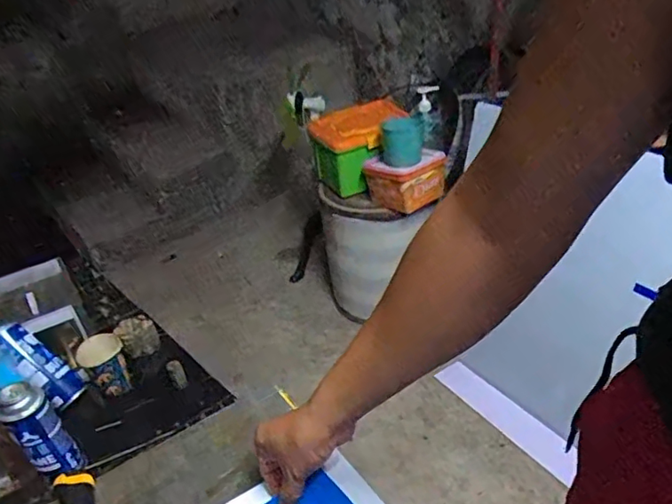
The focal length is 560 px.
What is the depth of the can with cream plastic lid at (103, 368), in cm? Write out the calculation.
Edge pixels: (96, 334), (113, 397)
Physical span ≈ 11.7 cm
Span in the image = √((113 - 96)² + (397 - 334)²) = 65 px
Depth = focal length · physical span / span in the image = 560 · 11.7 / 65 = 100.8 cm
